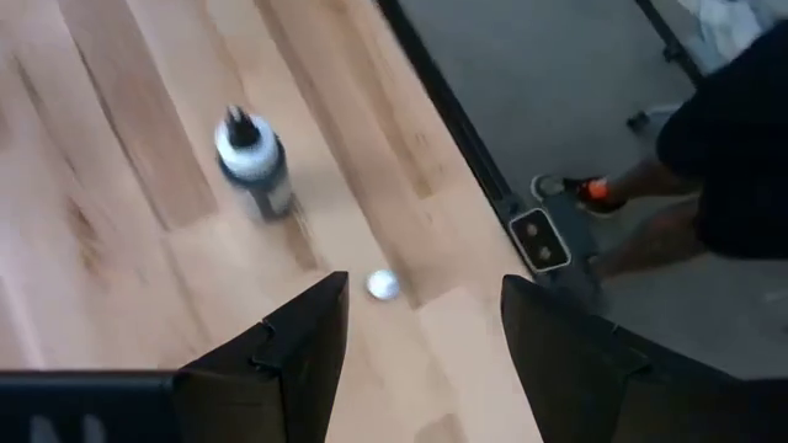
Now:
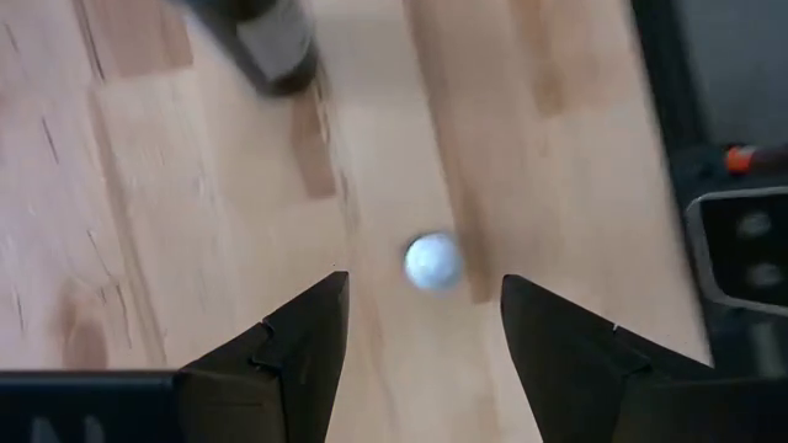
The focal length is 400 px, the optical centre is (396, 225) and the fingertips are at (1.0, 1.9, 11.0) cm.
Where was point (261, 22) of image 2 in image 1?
[276, 189]
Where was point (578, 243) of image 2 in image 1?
[462, 264]
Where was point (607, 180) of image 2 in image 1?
[466, 225]
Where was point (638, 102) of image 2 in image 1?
[470, 181]
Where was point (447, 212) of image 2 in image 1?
[383, 260]
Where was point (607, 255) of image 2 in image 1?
[478, 265]
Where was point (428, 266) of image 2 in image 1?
[381, 287]
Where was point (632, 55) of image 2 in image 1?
[460, 159]
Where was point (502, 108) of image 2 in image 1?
[400, 199]
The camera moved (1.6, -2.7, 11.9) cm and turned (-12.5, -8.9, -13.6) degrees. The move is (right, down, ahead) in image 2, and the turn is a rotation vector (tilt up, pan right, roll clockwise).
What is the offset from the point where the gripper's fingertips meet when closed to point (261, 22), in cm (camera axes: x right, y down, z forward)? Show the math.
Match in image 1: (276, 189)
Lens distortion: small
Corrected for the turn = (276, 189) rotated by (12.5, 8.9, 13.6) degrees = (359, 80)
Parallax in x = 359 - 261 = 98 px
Pixels from centre = 359 - 396 = -37 px
Depth = (focal length * move right - pixels from centre * move ahead) / parallax = (400 * 1.6 - (-37) * 11.9) / 98 = (640 - (-440.3)) / 98 = 1080.3 / 98 = 11.0 cm
Right of the camera = (x - centre x) * depth / focal length = (261 - 396) * 11.0 / 400 = -3.7 cm
Down from the camera = (y - centre y) * depth / focal length = (22 - 225) * 11.0 / 400 = -5.6 cm
Offset = (right, down, depth) - fingertips = (-3.7, -5.6, 11.0) - (1.0, 1.9, 11.0) = (-4.7, -7.5, 0.0) cm
Would closing now pinch that exact spot? no
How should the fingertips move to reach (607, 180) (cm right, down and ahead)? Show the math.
Match in image 1: (466, 225)
Lens distortion: small
Corrected for the turn = (466, 225) rotated by (12.5, 8.9, 13.6) degrees = (543, 161)
Parallax in x = 543 - 607 = -64 px
Pixels from centre = 543 - 396 = 147 px
Depth = (focal length * move right - pixels from centre * move ahead) / parallax = (400 * 1.6 - 147 * 11.9) / (-64) = (640 - 1749.3) / (-64) = -1109.3 / (-64) = 17.3 cm
Right of the camera = (x - centre x) * depth / focal length = (607 - 396) * 17.3 / 400 = 9.1 cm
Down from the camera = (y - centre y) * depth / focal length = (180 - 225) * 17.3 / 400 = -1.9 cm
Offset = (right, down, depth) - fingertips = (9.1, -1.9, 17.3) - (1.0, 1.9, 11.0) = (8.1, -3.8, 6.3) cm
Would closing now pinch that exact spot? no
